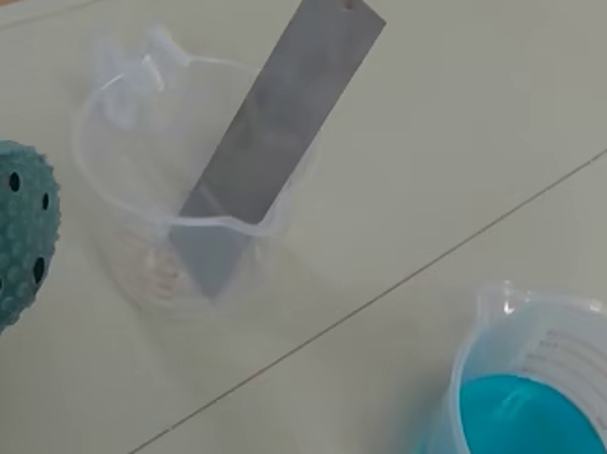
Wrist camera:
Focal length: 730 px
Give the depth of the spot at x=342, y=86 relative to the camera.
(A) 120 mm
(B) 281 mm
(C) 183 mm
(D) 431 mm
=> (B)
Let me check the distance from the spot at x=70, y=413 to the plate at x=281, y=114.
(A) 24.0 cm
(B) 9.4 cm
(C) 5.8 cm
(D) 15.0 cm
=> (D)
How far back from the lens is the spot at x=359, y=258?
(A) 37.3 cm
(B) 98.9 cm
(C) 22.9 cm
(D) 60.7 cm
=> (A)
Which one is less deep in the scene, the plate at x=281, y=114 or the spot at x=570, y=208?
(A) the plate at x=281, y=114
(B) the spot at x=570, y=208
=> (A)
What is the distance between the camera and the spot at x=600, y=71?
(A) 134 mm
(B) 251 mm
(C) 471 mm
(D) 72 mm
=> (C)
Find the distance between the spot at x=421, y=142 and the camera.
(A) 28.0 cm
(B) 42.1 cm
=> (B)
